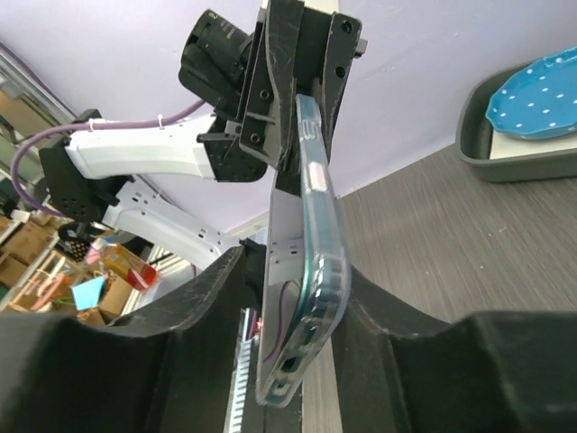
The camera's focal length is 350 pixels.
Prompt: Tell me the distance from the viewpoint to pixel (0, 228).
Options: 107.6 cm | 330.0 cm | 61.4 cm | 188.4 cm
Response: 330.0 cm

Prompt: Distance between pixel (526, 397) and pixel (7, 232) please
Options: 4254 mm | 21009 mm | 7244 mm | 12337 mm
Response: 4254 mm

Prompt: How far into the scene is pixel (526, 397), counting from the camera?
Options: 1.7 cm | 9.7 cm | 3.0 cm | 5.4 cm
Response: 3.0 cm

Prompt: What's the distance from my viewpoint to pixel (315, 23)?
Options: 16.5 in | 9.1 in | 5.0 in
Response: 9.1 in

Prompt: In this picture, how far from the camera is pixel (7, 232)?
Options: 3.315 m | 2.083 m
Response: 3.315 m

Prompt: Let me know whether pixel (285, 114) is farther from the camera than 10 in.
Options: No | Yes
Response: No

